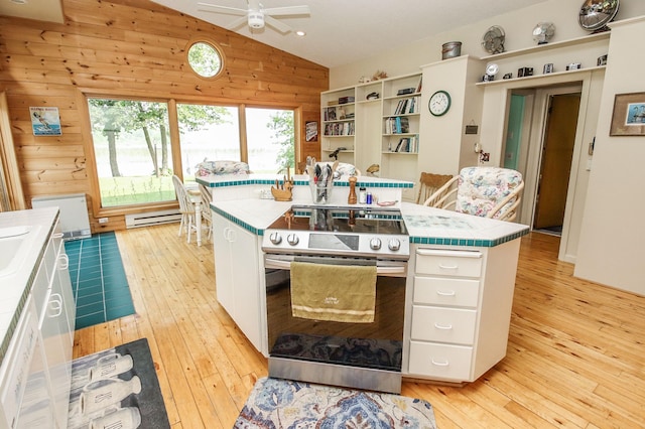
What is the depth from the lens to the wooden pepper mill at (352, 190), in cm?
233.8
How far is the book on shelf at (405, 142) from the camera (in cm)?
521.1
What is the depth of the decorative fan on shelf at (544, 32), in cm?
364.6
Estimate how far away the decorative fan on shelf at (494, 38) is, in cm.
405.9
